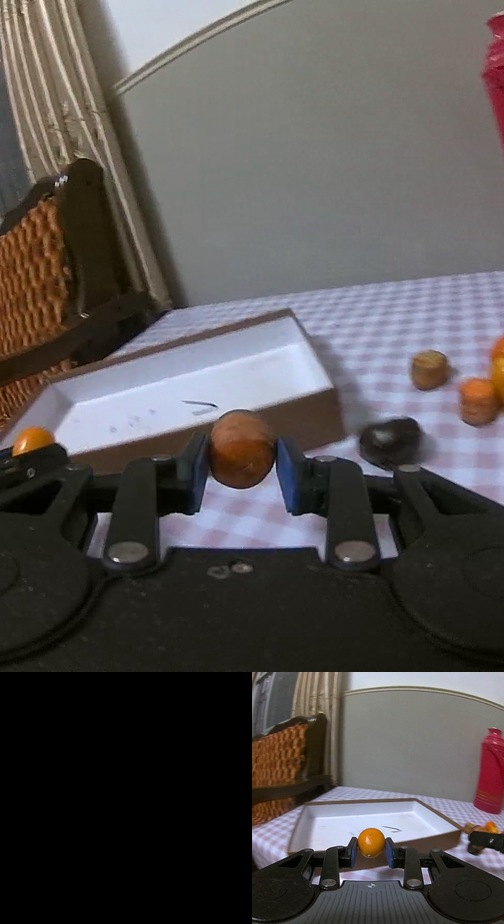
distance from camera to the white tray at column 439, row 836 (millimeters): 236
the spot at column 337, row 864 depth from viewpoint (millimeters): 77
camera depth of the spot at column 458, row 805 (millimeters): 550
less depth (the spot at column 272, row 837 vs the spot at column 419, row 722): spot at column 272, row 837
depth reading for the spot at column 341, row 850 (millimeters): 103
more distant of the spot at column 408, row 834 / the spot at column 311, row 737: spot at column 311, row 737
